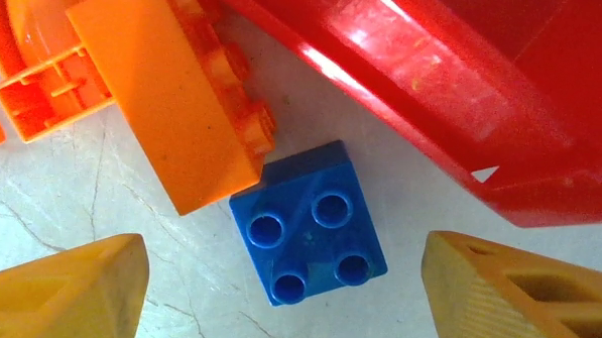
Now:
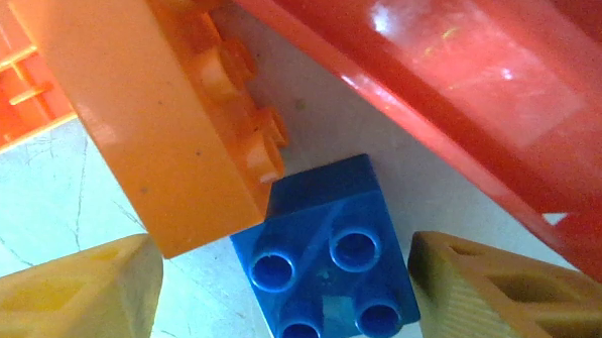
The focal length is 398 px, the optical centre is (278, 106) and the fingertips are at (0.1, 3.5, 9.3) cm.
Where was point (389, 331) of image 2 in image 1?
[361, 279]
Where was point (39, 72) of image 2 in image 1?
[74, 70]
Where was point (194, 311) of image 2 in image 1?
[194, 284]
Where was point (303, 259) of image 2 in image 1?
[291, 221]
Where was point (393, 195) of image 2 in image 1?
[368, 177]
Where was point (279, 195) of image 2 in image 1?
[271, 172]
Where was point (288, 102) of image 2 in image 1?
[277, 98]
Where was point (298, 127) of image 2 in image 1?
[285, 119]
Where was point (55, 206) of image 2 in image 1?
[74, 191]
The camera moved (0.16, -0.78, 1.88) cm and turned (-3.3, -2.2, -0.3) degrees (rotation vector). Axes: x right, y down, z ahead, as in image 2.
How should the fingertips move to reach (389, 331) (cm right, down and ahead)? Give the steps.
Same point in image 1: (361, 279)
Lens distortion: small
Without the rotation = (361, 279) rotated by (3.3, 2.2, 0.3) degrees = (374, 254)
Shift in y = 254 − 331 = -77 px
Pixels from centre = 254 − 106 = 148 px
Depth = (focal length × move down − pixels from centre × move ahead) / shift = (398 × (-0.78) − 148 × 1.88) / (-77) = (-310.44 − 278.24) / (-77) = -588.68 / (-77) = 7.6 cm
Right of the camera = (x − centre x) × depth / focal length = (389 − 278) × 7.6 / 398 = 2.1 cm
Down from the camera = (y − centre y) × depth / focal length = (331 − 106) × 7.6 / 398 = 4.3 cm
From the fingertips = (right, down, depth) − fingertips = (2.1, 4.3, 7.6) − (0.1, 3.5, 9.3) = (2.0, 0.8, -1.7) cm
Is that point where the fingertips would close? maybe
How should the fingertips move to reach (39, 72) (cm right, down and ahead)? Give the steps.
Same point in image 1: (74, 70)
Lens distortion: small
Without the rotation = (74, 70) rotated by (3.3, 2.2, 0.3) degrees = (92, 47)
Shift in x = 92 − 39 = 53 px
Pixels from centre = 92 − 278 = -186 px
Depth = (focal length × move right − pixels from centre × move ahead) / shift = (398 × 0.16 − (-186) × 1.88) / 53 = (63.68 − (-349.68)) / 53 = 413.36 / 53 = 7.8 cm
Right of the camera = (x − centre x) × depth / focal length = (39 − 278) × 7.8 / 398 = -4.7 cm
Down from the camera = (y − centre y) × depth / focal length = (72 − 106) × 7.8 / 398 = -0.7 cm
From the fingertips = (right, down, depth) − fingertips = (-4.7, -0.7, 7.8) − (0.1, 3.5, 9.3) = (-4.8, -4.2, -1.5) cm
Is that point where the fingertips would close? no
